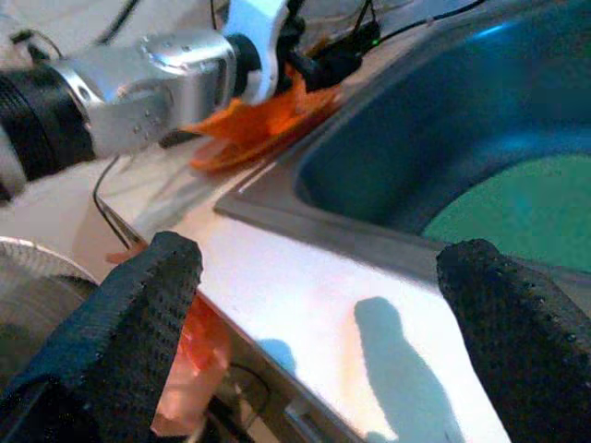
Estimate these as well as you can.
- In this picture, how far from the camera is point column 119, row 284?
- approximately 0.074 metres
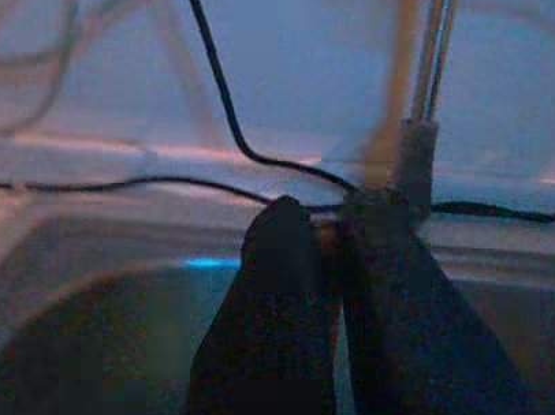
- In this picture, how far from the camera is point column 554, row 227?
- approximately 0.446 metres
